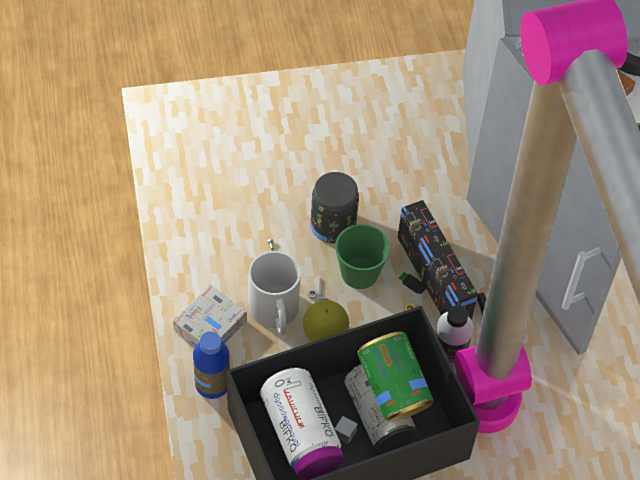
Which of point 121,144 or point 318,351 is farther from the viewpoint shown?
point 121,144

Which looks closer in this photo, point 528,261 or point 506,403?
point 528,261

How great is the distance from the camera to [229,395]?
2.144 m

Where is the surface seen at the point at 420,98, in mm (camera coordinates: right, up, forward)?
(170, 239, 2537)

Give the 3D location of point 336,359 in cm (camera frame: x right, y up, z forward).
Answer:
(2.4, -17.5, 219.9)

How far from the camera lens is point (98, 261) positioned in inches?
129.40

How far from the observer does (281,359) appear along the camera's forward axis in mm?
2132

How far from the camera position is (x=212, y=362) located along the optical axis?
2.132 meters

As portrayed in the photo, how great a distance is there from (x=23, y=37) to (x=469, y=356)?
1896 millimetres

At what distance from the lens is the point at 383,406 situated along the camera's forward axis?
2.083 m

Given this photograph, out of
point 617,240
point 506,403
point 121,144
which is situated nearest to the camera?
point 617,240

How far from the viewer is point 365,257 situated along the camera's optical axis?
2.349 m

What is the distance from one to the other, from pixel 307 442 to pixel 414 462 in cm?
16.7

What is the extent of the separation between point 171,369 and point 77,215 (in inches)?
46.70

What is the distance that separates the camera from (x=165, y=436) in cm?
306.2

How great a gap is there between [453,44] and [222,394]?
5.522ft

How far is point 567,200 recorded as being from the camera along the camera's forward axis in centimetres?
210.1
